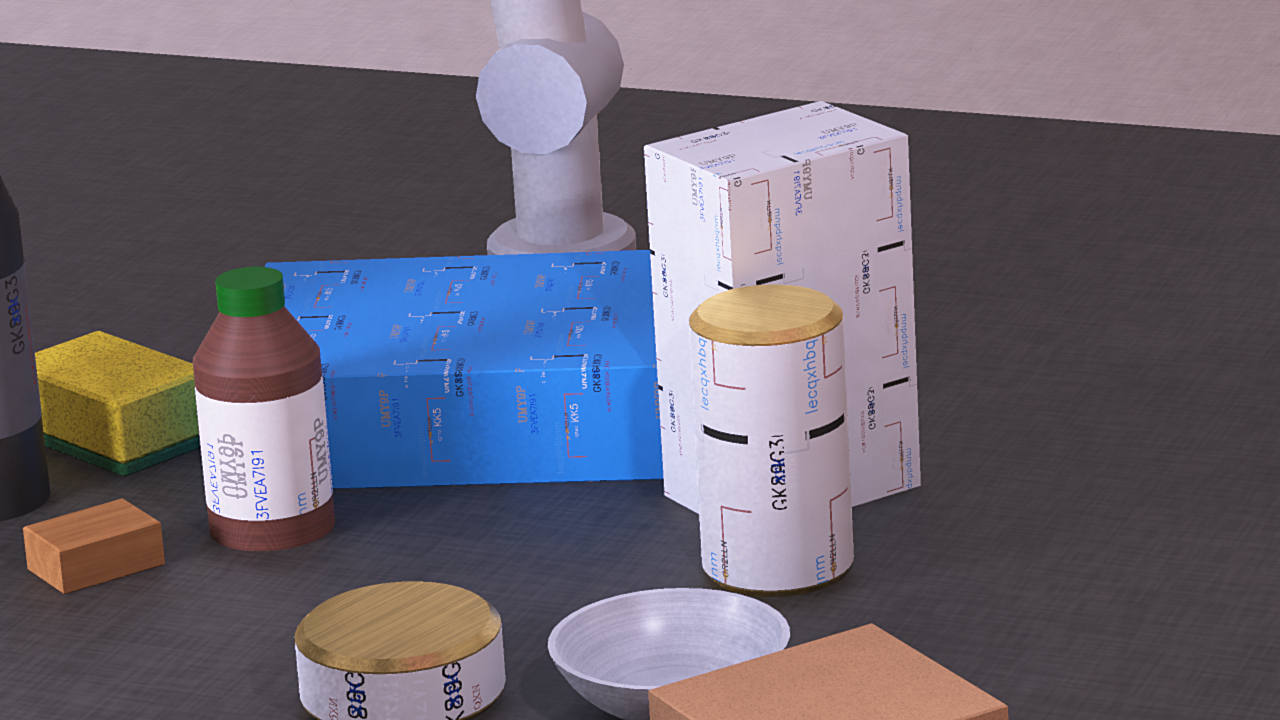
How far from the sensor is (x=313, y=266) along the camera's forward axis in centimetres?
215.1

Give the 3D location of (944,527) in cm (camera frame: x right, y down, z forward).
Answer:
(13.5, 7.4, 194.6)

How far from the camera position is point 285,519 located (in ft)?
6.433

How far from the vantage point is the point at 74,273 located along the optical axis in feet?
7.653

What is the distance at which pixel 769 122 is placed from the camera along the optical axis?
6.422 feet

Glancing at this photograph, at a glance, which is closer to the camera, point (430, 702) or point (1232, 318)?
point (430, 702)

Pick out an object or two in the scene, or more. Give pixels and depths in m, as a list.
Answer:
- block (93,546): 1.932 m
- sponge (116,403): 2.046 m

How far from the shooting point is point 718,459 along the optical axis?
1869mm

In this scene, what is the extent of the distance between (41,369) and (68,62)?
0.643m

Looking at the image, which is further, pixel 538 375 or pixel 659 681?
pixel 538 375

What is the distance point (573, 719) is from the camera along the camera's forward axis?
1.783 m

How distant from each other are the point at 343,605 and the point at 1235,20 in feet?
10.486

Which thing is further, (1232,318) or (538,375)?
(1232,318)

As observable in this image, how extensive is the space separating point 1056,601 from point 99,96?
0.953 meters

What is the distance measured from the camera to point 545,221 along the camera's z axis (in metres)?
2.221

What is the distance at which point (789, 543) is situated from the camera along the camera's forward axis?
1.872 m

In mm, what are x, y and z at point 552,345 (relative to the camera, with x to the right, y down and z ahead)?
(-41, -7, 2029)

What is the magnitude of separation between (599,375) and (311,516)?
0.147 meters
